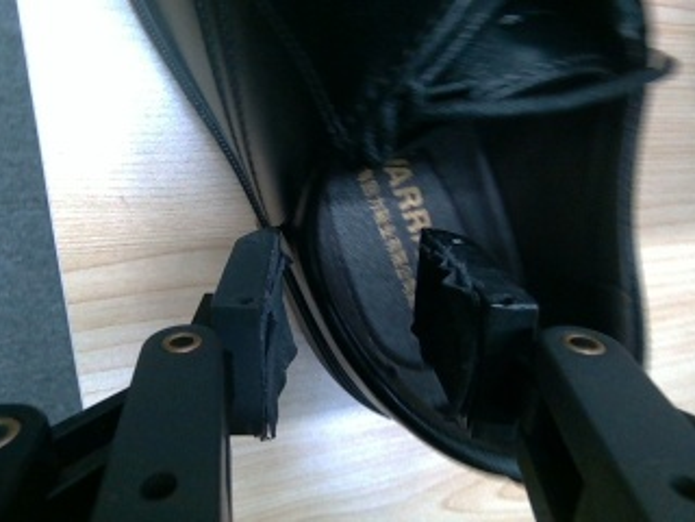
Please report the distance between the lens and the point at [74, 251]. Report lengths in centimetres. The depth at the point at [74, 251] is 16.1 centimeters.
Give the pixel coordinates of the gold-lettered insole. [381, 231]
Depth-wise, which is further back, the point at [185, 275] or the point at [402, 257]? Of the point at [185, 275] and the point at [402, 257], the one with the larger depth is the point at [185, 275].
